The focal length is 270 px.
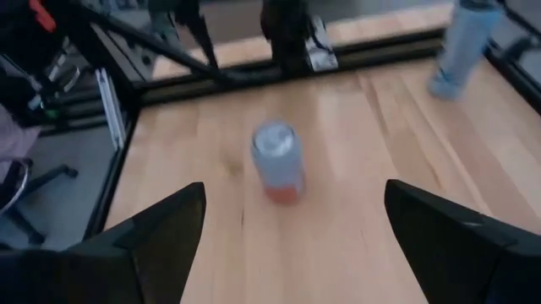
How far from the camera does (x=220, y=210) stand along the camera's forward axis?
423mm

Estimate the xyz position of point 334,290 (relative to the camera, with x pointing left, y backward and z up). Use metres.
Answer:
(-0.078, -0.332, -0.168)

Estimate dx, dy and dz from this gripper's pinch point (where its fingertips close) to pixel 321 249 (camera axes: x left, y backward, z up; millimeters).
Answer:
(-57, -254, -110)

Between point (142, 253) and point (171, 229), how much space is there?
0.014 meters

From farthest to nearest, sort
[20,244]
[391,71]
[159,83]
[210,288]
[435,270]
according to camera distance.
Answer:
[20,244] → [159,83] → [391,71] → [210,288] → [435,270]

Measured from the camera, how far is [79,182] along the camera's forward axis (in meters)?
1.596

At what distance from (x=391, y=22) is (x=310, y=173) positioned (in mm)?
455

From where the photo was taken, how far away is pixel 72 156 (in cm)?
174.4

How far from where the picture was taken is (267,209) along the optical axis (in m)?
0.410

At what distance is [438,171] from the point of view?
40.0 cm

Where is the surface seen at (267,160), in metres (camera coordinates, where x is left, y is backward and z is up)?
(0.003, -0.329, -0.009)

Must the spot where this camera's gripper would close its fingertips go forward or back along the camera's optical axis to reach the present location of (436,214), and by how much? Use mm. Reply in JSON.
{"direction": "back", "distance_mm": 31}

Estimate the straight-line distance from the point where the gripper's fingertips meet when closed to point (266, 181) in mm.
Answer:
257

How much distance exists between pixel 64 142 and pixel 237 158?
1917mm

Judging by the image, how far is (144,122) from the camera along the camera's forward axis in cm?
58.0

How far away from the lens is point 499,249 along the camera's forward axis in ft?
0.197

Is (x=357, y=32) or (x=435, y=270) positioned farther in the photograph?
(x=357, y=32)

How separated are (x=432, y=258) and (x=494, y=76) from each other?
0.567m

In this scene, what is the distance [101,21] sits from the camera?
1.495ft

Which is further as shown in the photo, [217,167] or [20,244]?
[20,244]

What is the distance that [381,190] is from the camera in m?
0.398

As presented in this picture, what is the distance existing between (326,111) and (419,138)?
16.2 cm

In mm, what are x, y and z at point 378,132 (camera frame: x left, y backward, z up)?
(-182, -461, 35)

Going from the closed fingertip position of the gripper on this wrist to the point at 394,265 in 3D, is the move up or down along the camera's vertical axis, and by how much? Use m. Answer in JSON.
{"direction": "down", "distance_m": 0.121}

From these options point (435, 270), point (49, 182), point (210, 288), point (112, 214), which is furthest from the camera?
point (49, 182)

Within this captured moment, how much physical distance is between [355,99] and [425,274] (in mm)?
466

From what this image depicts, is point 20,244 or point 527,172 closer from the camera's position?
point 527,172
